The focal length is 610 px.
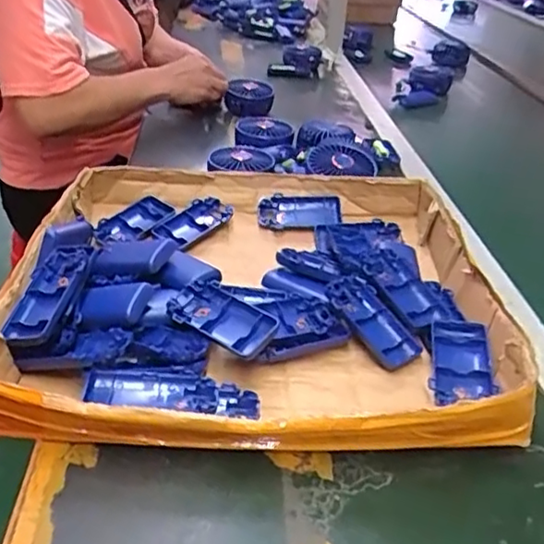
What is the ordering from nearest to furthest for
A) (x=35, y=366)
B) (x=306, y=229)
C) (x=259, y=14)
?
(x=35, y=366)
(x=306, y=229)
(x=259, y=14)

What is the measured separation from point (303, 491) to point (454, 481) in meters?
0.110

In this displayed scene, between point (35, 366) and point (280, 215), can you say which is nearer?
point (35, 366)

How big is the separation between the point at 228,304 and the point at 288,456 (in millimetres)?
136

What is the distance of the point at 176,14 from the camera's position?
172.2 centimetres

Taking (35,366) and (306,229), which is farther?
(306,229)

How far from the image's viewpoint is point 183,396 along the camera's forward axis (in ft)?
1.505

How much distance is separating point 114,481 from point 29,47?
0.615 m

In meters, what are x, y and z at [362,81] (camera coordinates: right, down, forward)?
(0.187, -0.395, 1.263)

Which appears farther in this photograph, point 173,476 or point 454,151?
point 454,151

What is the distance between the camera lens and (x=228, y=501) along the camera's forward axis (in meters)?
0.412

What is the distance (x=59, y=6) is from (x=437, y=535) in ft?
2.522

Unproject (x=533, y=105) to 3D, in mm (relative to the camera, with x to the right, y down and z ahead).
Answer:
(489, -312, 1158)

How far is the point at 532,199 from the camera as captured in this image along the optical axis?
3.736 ft

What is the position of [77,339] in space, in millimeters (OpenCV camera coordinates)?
(-156, 54, 486)

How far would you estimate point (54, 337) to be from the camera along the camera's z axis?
0.478 meters

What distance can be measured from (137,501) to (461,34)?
65.07 inches

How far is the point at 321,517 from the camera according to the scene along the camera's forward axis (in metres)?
0.410

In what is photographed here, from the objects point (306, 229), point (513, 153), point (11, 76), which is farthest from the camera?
point (513, 153)

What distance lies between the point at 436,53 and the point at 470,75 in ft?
0.342

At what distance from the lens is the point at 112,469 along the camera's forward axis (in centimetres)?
42.4

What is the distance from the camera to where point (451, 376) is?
50.6 centimetres

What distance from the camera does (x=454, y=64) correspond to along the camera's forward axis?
1342 mm
